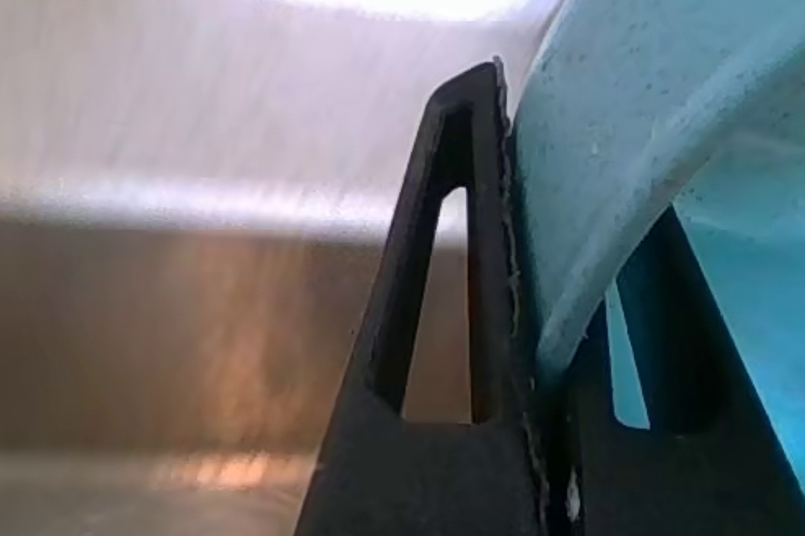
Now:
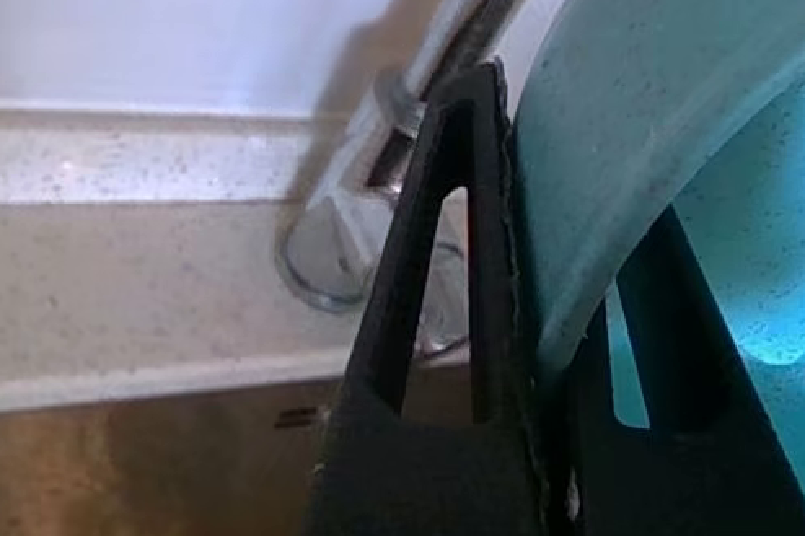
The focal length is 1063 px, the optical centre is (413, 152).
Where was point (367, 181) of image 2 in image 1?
hidden
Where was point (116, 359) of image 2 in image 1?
[325, 176]
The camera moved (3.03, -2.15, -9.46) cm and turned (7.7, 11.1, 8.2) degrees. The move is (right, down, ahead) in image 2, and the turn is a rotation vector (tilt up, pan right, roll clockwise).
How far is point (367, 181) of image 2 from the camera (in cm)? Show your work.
In image 1: hidden, so can't triangulate
Depth ≈ 48.0 cm
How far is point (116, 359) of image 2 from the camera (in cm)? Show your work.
In image 1: (325, 176)
Lens distortion: small
Without the rotation = (325, 176) rotated by (-7.7, -11.1, -8.2) degrees = (125, 352)
Shift in x = 125 − 116 = 9 px, too small to triangulate
Depth ≈ 44.1 cm
